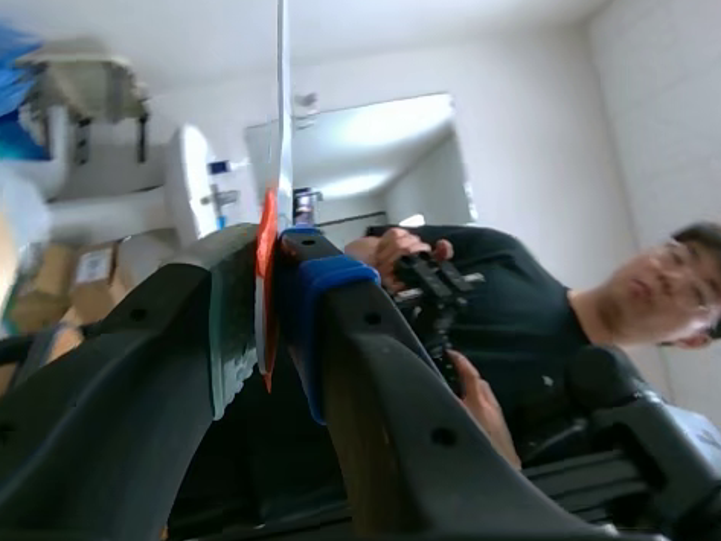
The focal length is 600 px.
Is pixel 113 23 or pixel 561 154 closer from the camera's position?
pixel 113 23

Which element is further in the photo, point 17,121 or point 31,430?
point 17,121

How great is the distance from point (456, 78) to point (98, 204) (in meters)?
1.44

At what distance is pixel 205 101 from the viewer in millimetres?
2270

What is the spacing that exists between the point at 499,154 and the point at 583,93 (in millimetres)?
416

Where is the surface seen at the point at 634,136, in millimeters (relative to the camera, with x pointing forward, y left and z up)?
(2217, -1012, 497)

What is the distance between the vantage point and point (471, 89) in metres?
2.30

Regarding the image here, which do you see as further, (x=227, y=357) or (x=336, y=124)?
(x=336, y=124)

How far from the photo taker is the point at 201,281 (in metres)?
0.10

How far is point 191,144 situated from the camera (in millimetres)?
2067

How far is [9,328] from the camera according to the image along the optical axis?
80.68 inches

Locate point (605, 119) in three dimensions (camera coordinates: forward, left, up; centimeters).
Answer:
(234.5, -96.0, 59.3)

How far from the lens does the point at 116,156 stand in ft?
7.37

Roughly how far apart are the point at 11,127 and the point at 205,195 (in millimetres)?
658

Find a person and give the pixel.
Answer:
(549, 313)

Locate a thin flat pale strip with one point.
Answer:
(285,84)

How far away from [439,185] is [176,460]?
8.274 feet

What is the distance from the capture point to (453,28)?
215.7 cm

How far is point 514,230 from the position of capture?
91.64 inches
